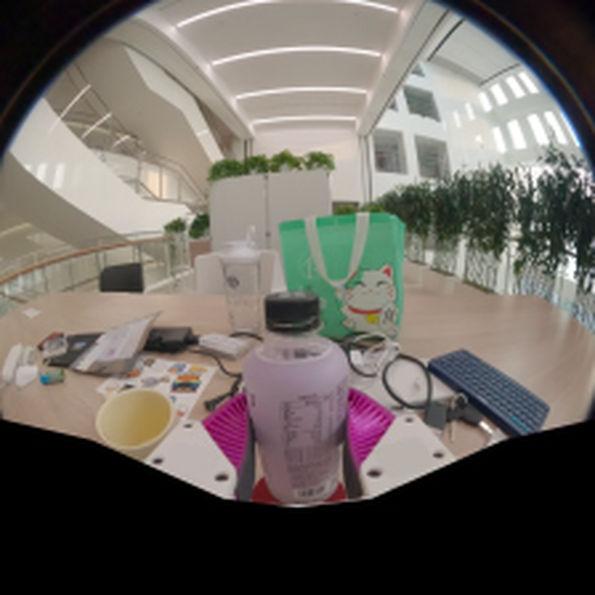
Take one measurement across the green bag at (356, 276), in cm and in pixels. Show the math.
Actual size: about 24.1 cm
Endpoints: (285, 276), (402, 276)
Size in pixels = 402 - 285 = 117 px
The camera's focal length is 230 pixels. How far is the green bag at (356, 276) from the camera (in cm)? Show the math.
Distance = focal length * actual size / size in pixels = 230 * 24.1 / 117 = 47.4 cm
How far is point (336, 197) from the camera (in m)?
6.343
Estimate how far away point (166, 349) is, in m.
0.434
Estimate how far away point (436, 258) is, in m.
3.297
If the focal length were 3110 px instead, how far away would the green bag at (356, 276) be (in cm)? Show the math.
Distance = focal length * actual size / size in pixels = 3110 * 24.1 / 117 = 640.6 cm
